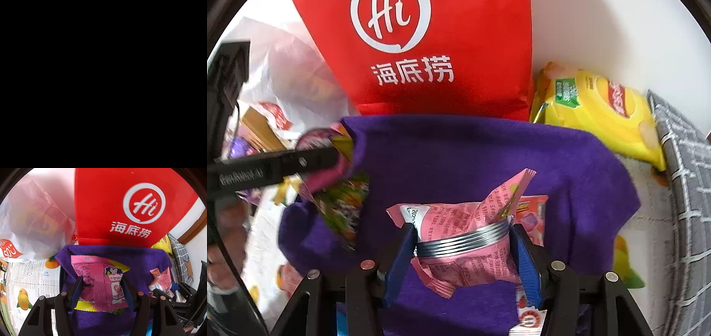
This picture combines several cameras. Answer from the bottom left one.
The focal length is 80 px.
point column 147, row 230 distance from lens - 14.8 centimeters
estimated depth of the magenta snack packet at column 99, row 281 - 10.0 centimeters
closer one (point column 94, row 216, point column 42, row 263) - Point column 94, row 216
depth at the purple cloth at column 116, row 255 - 20.9 centimeters
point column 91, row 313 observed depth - 14.3 centimeters
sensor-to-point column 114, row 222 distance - 13.3 centimeters
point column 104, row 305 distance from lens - 9.3 centimeters
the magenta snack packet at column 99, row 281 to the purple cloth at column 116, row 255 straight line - 12.2 centimeters
